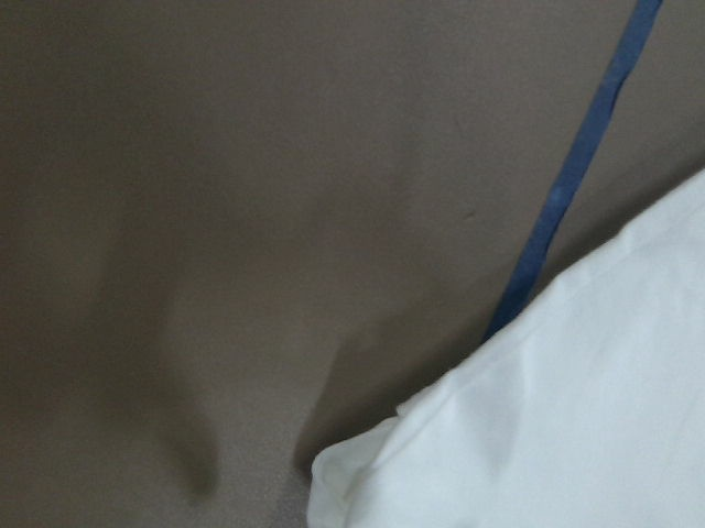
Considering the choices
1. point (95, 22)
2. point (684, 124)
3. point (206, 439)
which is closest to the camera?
point (95, 22)

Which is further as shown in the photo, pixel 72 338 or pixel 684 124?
pixel 684 124

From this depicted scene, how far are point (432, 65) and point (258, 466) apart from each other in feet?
0.439

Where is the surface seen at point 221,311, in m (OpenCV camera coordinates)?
(-0.038, 0.013, 0.149)

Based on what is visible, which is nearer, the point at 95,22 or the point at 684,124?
the point at 95,22

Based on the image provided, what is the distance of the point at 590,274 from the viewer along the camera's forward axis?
17.7 cm

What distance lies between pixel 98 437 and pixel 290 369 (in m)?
0.057

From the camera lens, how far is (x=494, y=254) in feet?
0.551

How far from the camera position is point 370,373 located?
163 millimetres

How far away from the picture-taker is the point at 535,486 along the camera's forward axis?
0.606 ft

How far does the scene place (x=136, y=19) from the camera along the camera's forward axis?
130 millimetres

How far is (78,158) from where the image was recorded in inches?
5.20

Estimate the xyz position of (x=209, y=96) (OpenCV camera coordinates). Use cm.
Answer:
(-3.9, -4.6, 13.8)

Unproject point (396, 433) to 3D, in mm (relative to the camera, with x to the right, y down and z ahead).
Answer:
(13, 53, 161)

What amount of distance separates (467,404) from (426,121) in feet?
0.300

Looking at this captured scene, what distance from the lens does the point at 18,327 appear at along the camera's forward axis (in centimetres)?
13.4

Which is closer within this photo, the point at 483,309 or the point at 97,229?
the point at 97,229

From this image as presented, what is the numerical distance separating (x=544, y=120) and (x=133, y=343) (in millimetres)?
144

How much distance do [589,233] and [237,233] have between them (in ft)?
0.396

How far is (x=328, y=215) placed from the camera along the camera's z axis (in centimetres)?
15.2

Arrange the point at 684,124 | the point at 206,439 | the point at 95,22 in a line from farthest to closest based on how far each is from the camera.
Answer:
the point at 684,124 → the point at 206,439 → the point at 95,22

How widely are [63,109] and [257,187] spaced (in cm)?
5.2

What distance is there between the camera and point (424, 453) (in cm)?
16.5
